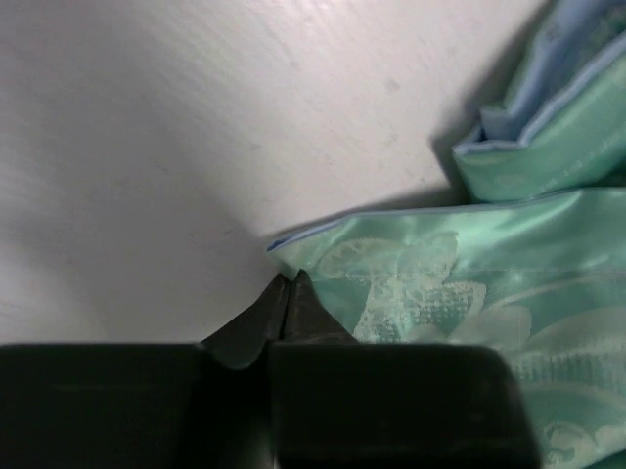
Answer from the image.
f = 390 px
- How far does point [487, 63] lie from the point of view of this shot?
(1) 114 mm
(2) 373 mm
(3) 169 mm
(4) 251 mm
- 1
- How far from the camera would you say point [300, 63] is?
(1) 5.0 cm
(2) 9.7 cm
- 2
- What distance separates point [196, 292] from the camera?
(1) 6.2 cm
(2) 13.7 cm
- 2
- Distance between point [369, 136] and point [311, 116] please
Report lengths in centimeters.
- 2.1 cm.
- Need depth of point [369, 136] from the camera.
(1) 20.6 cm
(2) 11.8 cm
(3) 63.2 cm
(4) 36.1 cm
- 2
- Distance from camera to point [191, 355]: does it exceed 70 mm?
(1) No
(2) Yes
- 1
